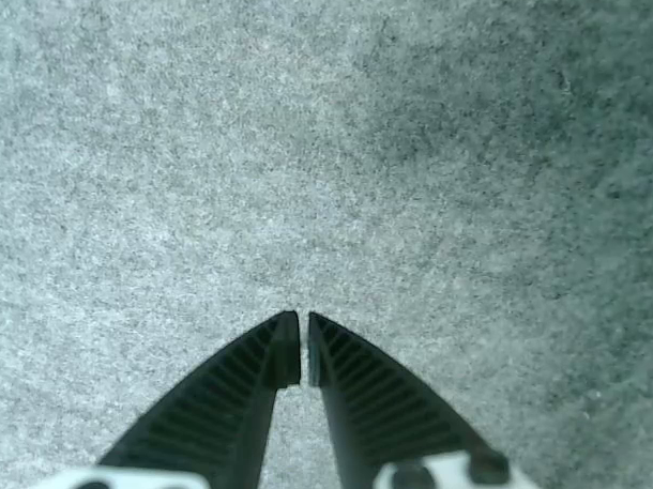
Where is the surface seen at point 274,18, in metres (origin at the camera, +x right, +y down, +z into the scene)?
(-0.018, -0.076, 0.164)

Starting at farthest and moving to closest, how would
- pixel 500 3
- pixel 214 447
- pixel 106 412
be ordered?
1. pixel 106 412
2. pixel 500 3
3. pixel 214 447

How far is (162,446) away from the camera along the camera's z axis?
0.09m

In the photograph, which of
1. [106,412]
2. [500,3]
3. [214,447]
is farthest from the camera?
[106,412]

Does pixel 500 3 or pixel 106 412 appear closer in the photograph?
pixel 500 3

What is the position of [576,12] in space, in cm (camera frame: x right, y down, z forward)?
(8.7, -8.1, 17.1)

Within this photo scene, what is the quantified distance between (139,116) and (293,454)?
19.1 centimetres

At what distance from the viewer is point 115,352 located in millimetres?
234

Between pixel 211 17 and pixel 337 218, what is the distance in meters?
0.09

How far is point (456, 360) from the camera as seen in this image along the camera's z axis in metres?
0.24

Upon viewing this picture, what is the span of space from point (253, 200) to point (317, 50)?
0.06m

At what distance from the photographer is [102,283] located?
0.21 metres

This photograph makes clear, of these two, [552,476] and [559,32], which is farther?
[552,476]

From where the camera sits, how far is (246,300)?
21.6 centimetres

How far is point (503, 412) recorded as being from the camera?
265 mm

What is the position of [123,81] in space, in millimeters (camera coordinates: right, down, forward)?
(-72, -58, 173)

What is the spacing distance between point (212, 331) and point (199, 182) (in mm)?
74

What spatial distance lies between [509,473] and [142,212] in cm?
16.5

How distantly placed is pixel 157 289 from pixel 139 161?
0.06 metres

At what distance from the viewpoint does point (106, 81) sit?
173 millimetres

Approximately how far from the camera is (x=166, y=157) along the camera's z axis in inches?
7.33

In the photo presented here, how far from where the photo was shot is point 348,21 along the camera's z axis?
0.17 meters

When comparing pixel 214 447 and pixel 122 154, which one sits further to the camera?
pixel 122 154
